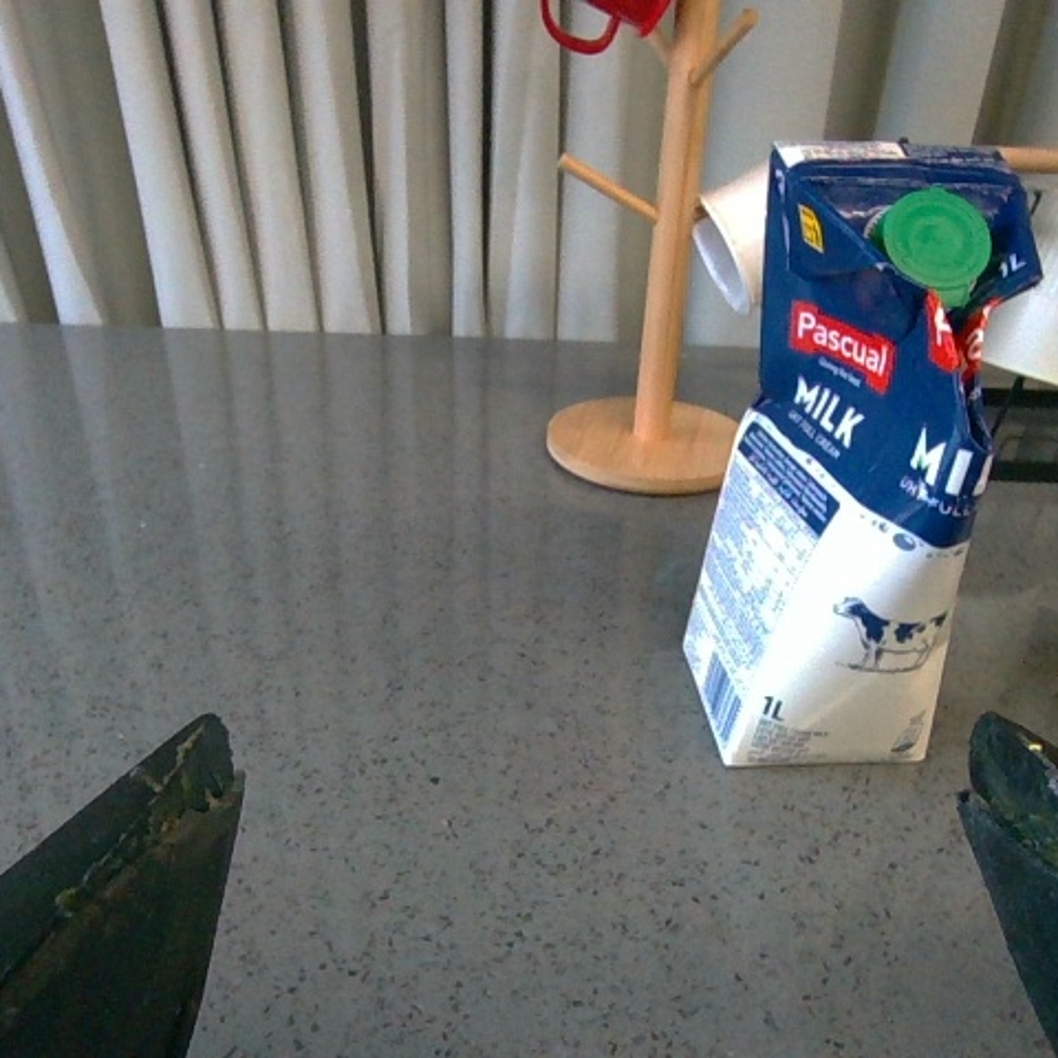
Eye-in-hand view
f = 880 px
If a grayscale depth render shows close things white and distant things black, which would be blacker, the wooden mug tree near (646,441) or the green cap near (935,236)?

The wooden mug tree

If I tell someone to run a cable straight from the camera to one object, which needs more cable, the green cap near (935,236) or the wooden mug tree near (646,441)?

The wooden mug tree

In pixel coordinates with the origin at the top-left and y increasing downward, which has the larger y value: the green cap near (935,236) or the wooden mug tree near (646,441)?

The wooden mug tree

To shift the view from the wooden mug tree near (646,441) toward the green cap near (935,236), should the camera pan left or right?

Right

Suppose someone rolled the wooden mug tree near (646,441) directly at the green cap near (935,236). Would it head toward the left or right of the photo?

Right

